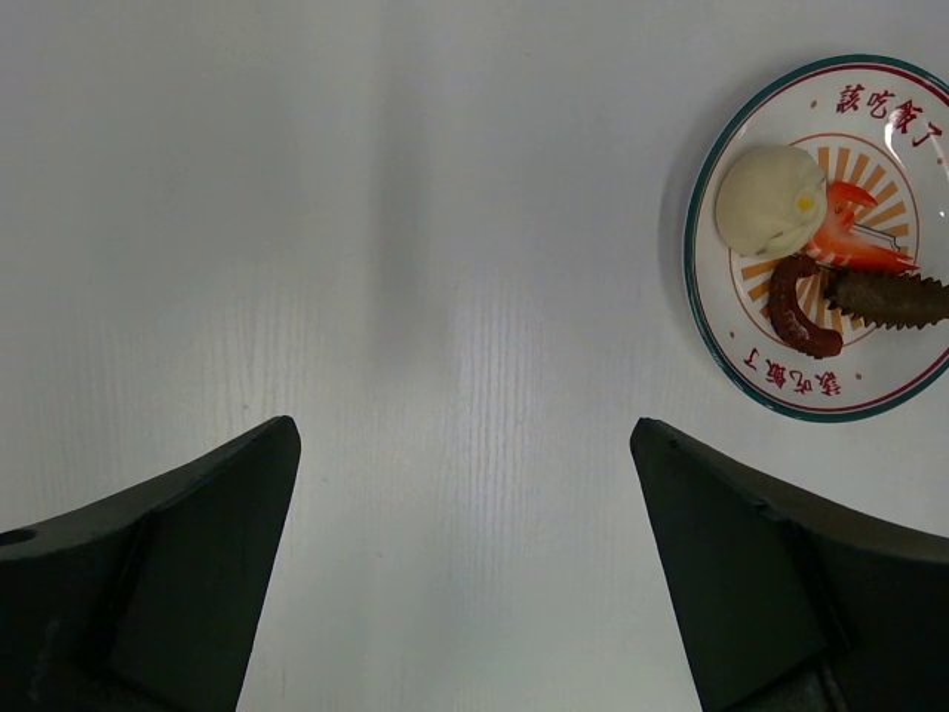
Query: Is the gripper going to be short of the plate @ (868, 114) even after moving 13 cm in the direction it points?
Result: Yes.
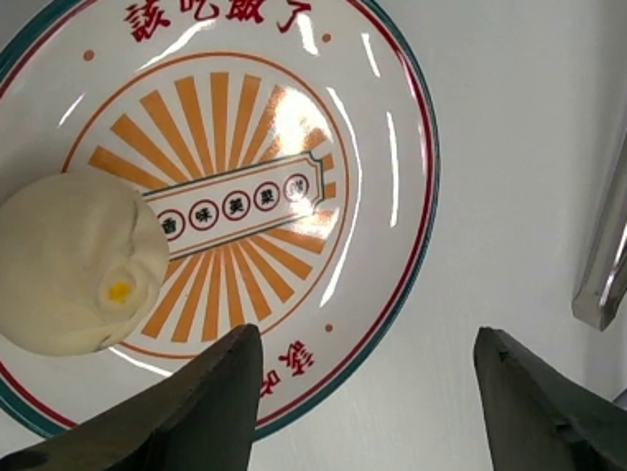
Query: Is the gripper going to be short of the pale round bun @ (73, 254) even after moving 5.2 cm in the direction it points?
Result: No.
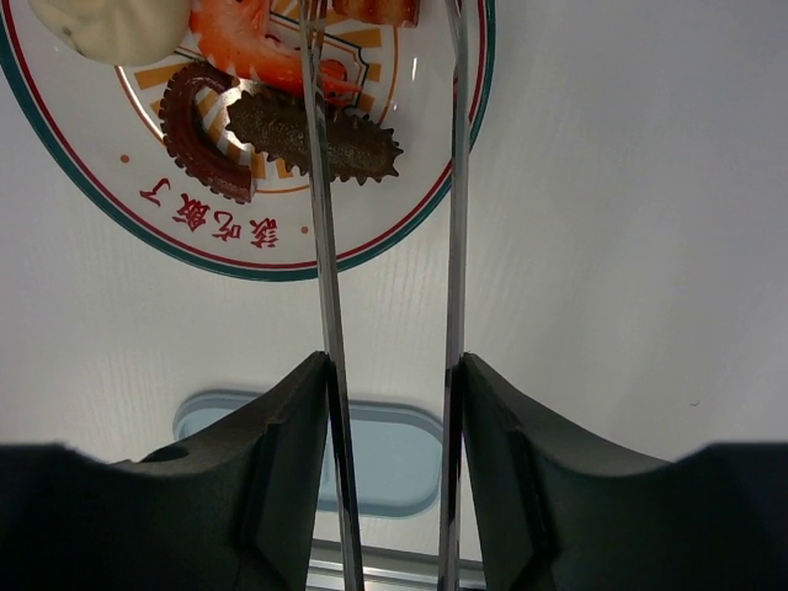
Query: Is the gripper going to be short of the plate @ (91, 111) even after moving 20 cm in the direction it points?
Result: No.
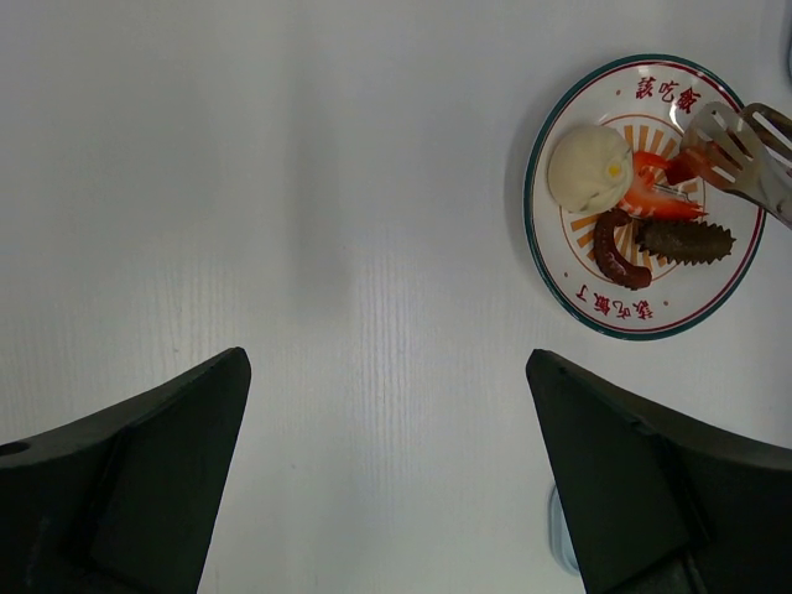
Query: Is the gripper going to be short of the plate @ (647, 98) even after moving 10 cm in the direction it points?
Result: Yes.
